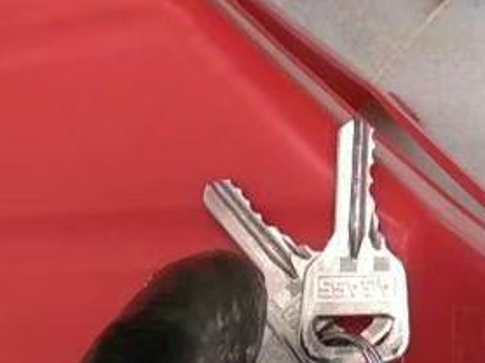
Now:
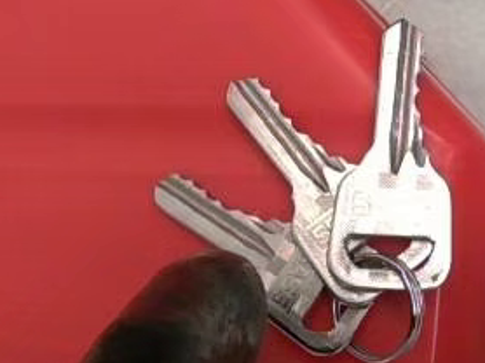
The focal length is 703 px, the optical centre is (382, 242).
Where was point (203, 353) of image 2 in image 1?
on the gripper
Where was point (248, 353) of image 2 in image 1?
on the gripper
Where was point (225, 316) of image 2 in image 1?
on the gripper
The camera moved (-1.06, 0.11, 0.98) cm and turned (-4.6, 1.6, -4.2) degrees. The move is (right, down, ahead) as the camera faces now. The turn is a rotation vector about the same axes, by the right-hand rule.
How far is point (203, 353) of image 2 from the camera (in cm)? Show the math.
In image 1: it moves with the camera, so can't triangulate
Depth ~ 7.2 cm
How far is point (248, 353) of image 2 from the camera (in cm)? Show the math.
In image 1: it moves with the camera, so can't triangulate
Depth ~ 9.3 cm
